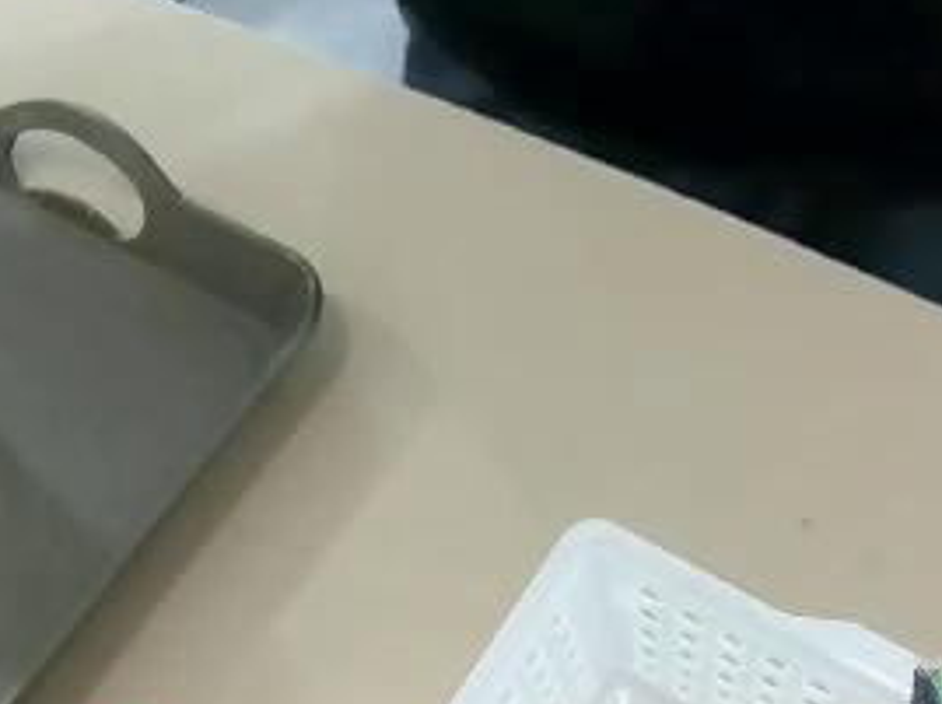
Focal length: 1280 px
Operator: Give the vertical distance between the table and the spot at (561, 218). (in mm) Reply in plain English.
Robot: It's 0 millimetres up.
